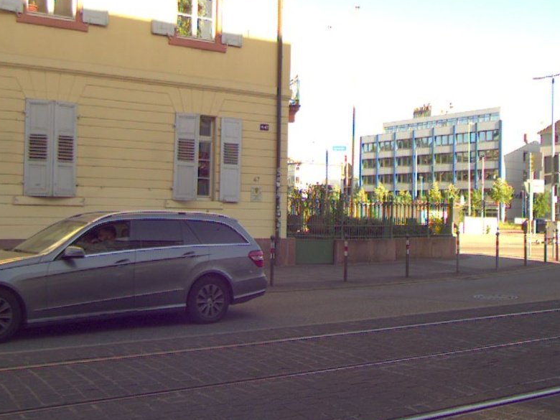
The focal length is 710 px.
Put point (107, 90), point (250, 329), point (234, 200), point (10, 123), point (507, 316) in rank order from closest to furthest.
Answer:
1. point (250, 329)
2. point (507, 316)
3. point (10, 123)
4. point (107, 90)
5. point (234, 200)

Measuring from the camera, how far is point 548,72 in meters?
38.3

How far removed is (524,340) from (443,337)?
866mm

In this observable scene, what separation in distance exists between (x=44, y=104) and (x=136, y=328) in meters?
8.02

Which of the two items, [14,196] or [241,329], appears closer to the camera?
[241,329]

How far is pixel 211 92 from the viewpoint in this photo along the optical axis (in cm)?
1759

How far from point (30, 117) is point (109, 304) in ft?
25.6

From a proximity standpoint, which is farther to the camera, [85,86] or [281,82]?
[281,82]

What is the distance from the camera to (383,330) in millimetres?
8212

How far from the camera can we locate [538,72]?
3877 centimetres

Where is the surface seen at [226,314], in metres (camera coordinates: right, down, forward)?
(-0.76, 1.43, 10.03)

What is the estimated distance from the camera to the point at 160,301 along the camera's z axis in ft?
30.4

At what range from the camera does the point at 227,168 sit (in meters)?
17.7

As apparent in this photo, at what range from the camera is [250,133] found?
18.2 metres

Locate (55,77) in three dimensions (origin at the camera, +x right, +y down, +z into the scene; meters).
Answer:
(-4.97, -2.82, 15.55)

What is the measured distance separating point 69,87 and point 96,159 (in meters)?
1.65

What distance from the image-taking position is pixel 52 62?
15.5m

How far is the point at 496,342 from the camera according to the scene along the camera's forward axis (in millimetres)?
7639

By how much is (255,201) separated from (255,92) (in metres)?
2.69

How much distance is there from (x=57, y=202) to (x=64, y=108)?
79.3 inches

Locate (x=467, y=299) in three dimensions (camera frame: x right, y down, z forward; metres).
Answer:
(3.17, 1.46, 12.03)

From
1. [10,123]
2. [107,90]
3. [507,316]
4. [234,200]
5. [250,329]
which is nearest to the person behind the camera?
[250,329]

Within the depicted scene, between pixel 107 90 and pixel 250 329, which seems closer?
pixel 250 329
